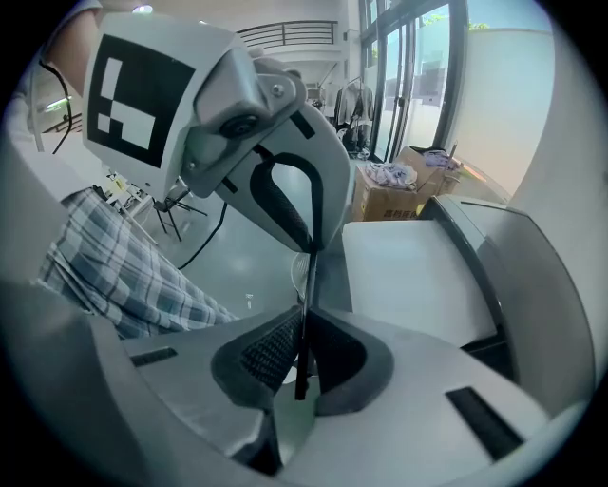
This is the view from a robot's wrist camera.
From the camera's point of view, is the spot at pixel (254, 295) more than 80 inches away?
no
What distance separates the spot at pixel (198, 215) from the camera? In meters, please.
1.690 meters
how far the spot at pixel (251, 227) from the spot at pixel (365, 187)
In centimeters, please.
118.9 centimeters
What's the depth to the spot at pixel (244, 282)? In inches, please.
45.0 inches
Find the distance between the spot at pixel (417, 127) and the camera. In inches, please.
49.1 inches
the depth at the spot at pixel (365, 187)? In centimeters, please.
103.4 centimeters
